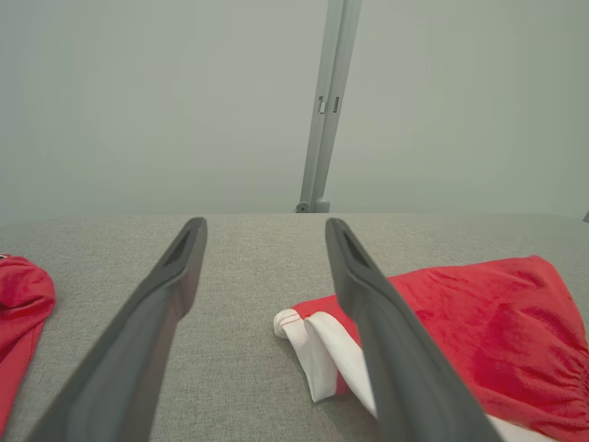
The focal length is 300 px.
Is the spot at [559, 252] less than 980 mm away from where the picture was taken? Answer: yes
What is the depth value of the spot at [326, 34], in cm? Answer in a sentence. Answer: The range from the camera to the spot at [326, 34] is 61.2 cm.
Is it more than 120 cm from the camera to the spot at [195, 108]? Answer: no
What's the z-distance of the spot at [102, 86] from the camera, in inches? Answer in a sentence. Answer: The spot at [102, 86] has a depth from the camera of 21.5 in.
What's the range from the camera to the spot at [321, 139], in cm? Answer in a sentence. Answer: The distance between the lens and the spot at [321, 139] is 73.3 cm.
